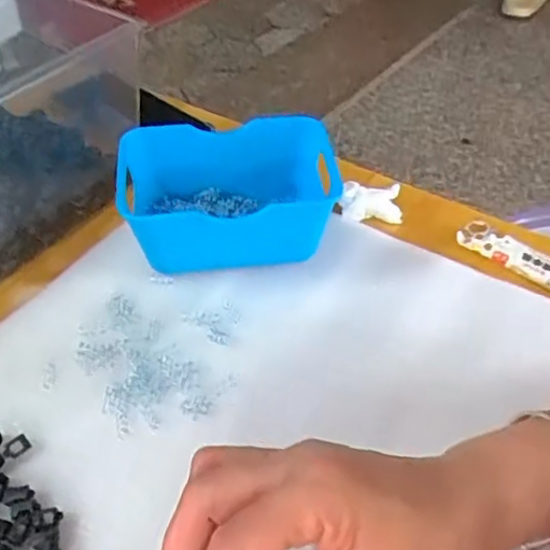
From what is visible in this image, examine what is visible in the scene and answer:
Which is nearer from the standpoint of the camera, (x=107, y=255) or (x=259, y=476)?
(x=259, y=476)

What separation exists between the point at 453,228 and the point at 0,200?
348mm

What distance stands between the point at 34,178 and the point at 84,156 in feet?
0.183

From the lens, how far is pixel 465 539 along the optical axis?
25.5 cm

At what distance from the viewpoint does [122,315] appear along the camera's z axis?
1.463 ft

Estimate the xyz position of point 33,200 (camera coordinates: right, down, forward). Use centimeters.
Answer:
(-18.2, -5.6, 49.1)

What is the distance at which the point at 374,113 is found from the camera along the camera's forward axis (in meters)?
1.506

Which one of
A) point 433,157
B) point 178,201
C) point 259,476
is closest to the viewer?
point 259,476

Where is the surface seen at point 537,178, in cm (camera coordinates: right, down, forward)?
(54.0, -19.9, 135.8)

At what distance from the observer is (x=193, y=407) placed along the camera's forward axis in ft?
1.302

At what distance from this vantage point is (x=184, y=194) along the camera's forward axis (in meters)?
0.508

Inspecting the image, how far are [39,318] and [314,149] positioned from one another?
0.236 m

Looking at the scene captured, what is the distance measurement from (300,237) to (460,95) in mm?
1247

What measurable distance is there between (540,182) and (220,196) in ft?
3.388

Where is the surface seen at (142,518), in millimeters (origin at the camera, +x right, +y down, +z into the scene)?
(-71, 130, 350)

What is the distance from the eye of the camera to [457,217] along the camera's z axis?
534 millimetres

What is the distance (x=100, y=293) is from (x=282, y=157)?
17.1 centimetres

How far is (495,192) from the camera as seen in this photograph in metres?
1.338

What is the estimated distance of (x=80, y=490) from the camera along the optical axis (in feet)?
1.182

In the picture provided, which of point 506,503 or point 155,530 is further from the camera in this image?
point 155,530

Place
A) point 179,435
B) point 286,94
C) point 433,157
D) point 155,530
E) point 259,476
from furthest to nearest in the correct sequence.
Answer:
point 286,94, point 433,157, point 179,435, point 155,530, point 259,476

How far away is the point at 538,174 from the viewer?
1364 millimetres

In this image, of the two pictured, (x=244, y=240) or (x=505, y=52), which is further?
(x=505, y=52)
